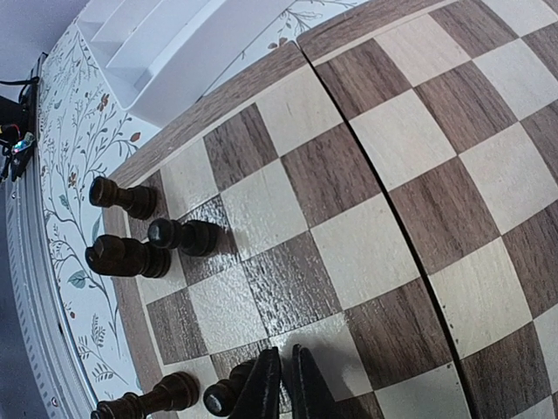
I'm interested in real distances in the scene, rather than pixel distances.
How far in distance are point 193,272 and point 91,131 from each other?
0.648 ft

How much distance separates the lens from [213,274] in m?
0.116

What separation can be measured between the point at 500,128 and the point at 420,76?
1.40 inches

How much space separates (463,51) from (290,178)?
0.287 feet

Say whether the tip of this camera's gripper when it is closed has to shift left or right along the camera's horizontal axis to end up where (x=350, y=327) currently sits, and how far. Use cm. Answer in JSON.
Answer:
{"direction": "right", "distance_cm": 2.2}

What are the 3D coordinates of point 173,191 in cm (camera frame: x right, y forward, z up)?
(-5.0, 13.4, 0.8)

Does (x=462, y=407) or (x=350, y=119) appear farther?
(x=350, y=119)

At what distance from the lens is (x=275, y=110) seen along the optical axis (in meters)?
0.119

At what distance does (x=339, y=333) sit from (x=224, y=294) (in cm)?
4.7

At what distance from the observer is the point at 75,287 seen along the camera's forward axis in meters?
0.198

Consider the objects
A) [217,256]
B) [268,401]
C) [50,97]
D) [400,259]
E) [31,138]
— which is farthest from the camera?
[50,97]

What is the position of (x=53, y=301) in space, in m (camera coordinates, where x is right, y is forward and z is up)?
(-0.212, 0.213, -0.088)

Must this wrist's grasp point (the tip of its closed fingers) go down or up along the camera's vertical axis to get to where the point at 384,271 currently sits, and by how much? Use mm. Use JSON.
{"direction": "up", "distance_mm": 32}

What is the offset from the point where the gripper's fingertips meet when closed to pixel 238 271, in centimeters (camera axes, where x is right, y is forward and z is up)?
(-1.7, 1.9, 2.8)

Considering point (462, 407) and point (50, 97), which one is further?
point (50, 97)

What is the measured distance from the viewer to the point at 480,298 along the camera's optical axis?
0.076 metres

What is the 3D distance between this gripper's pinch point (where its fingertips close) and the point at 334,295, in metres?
0.028

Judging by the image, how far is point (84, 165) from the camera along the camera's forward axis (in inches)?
8.75

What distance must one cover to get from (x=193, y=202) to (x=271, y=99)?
0.184 ft

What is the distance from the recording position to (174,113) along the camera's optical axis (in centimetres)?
17.0

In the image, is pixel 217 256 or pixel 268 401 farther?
pixel 217 256

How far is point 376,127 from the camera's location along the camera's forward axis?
0.101 metres

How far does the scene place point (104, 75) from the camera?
0.170 m

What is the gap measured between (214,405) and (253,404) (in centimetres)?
2.6

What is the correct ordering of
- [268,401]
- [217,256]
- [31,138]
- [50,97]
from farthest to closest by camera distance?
[50,97]
[31,138]
[217,256]
[268,401]

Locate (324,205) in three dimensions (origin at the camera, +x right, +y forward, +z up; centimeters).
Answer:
(1.5, 10.3, 0.1)

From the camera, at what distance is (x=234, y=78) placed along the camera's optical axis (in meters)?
0.133
